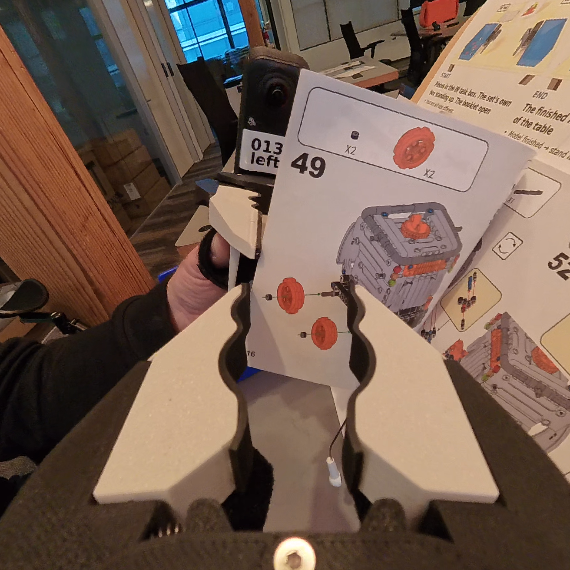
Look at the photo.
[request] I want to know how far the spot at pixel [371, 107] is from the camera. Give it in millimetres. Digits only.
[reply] 132
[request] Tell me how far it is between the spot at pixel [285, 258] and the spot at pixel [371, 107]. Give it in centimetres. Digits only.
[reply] 6.4
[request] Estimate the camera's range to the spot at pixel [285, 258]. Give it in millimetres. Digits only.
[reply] 153
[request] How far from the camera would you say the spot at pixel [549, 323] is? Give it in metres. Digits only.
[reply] 0.132
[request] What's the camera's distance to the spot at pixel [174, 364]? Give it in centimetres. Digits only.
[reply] 9.0
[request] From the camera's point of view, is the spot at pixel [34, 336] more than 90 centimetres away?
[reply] yes
